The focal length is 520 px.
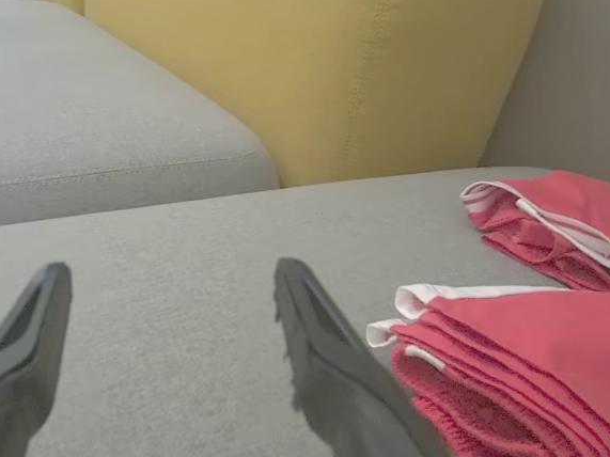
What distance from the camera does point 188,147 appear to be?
62.7 cm

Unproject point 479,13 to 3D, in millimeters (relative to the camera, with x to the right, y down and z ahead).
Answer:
(203, -259, 692)

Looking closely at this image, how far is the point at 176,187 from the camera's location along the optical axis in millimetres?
601

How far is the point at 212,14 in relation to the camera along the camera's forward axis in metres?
0.86

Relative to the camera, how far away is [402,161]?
29.73 inches

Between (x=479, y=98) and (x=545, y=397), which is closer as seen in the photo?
(x=545, y=397)

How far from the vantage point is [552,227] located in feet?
1.42

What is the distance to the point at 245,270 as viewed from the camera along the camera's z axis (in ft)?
1.16

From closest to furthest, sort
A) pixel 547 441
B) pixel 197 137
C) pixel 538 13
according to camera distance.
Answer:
pixel 547 441 → pixel 197 137 → pixel 538 13

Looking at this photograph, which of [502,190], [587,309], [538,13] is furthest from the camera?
[538,13]

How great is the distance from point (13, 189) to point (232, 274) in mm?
296

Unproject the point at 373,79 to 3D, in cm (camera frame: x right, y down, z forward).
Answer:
(7.8, -17.9, 66.8)

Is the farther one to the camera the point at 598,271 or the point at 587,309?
the point at 598,271

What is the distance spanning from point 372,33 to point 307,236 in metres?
0.33

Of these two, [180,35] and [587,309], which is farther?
[180,35]

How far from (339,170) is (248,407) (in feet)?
1.65

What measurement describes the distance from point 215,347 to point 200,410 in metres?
0.04

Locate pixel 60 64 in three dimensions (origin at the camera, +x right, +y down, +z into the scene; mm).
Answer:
(-370, -256, 743)

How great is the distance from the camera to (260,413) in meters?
0.25

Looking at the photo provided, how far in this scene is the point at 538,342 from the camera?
274 mm

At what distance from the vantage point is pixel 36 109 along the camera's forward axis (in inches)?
23.04

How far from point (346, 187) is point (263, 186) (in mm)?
179

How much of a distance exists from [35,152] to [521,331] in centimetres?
48.1
